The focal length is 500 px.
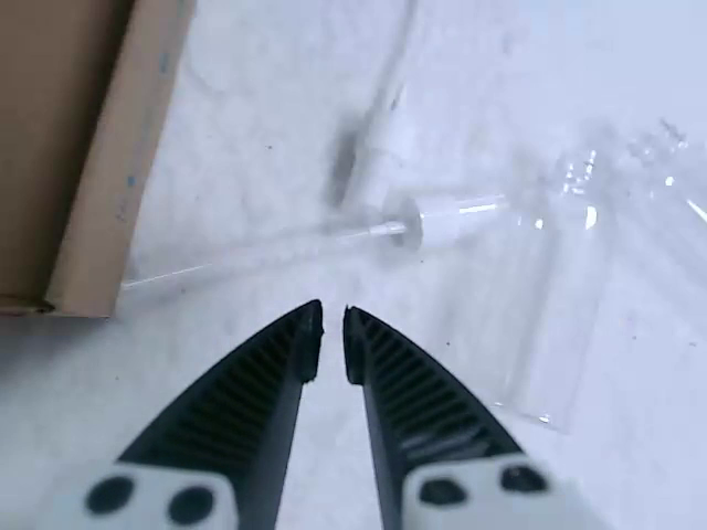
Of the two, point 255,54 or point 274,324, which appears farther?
point 255,54

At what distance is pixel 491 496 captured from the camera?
0.240ft

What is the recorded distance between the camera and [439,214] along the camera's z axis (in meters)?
0.220

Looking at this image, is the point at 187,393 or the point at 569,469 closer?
the point at 187,393

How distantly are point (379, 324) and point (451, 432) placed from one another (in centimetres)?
4.2

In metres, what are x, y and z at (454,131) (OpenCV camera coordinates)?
(0.042, -0.062, 0.230)

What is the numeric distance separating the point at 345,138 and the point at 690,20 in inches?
8.32

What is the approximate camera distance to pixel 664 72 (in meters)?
0.261

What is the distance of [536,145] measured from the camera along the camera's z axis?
0.778 ft

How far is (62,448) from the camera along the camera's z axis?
0.179 meters

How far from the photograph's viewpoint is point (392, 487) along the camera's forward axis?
82 millimetres

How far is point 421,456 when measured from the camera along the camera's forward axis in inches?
3.37

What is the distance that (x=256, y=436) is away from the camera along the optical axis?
9.0cm

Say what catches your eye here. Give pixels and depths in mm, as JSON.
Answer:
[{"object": "empty bottle", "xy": [552, 287], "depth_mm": 225}]

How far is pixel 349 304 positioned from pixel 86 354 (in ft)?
0.330

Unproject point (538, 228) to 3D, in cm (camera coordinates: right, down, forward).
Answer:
(8.0, -1.7, 22.9)

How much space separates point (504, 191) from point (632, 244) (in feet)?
0.221

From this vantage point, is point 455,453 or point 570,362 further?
point 570,362
